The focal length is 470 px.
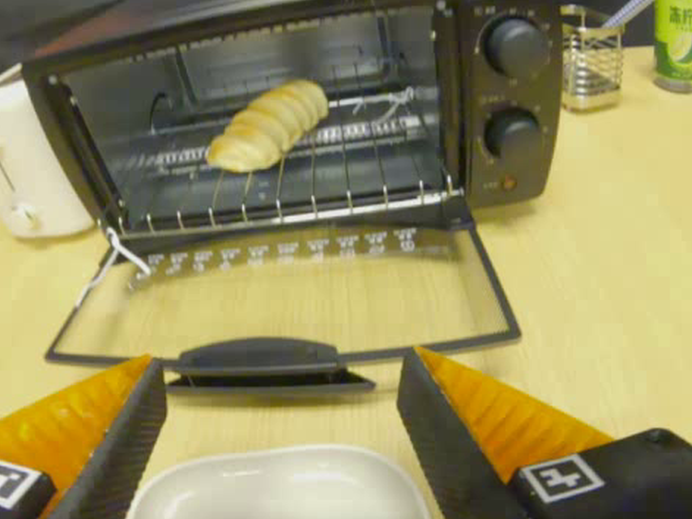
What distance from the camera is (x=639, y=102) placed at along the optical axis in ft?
1.407

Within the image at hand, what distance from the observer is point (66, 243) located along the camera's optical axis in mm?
378

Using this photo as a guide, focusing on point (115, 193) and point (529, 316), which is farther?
point (115, 193)

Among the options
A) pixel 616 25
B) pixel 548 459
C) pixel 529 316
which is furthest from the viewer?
pixel 616 25

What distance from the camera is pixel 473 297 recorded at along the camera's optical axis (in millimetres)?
286

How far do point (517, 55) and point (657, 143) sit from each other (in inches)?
9.93

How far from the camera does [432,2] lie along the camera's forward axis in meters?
0.216

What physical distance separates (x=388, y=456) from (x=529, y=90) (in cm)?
24.6

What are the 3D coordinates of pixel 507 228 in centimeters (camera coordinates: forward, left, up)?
(32.6, -11.7, 2.1)

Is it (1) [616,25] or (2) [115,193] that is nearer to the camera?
(2) [115,193]

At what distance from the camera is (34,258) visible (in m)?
0.366

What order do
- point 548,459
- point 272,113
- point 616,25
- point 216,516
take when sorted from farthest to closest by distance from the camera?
point 616,25 → point 272,113 → point 216,516 → point 548,459

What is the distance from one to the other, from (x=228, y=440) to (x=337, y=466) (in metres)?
0.061

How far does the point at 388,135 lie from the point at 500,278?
16.1 centimetres

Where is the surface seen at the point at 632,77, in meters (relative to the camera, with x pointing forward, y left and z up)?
(0.475, -0.376, 0.237)

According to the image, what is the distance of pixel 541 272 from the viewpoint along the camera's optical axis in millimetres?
292

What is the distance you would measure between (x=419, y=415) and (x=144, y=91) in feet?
1.232

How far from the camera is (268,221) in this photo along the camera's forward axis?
317 millimetres

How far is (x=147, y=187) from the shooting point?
355 mm

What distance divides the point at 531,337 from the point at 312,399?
0.422 feet

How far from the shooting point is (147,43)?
0.736 feet

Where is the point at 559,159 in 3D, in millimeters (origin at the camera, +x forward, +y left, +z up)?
(376, -189, 91)

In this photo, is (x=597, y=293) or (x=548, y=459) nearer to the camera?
(x=548, y=459)
